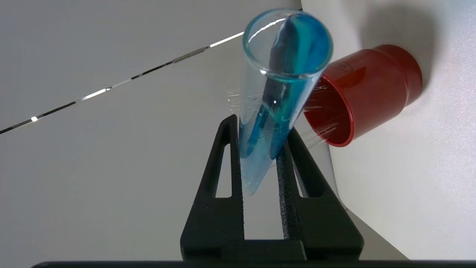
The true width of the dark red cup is 7.3 centimetres.
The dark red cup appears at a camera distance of 20.8 centimetres.
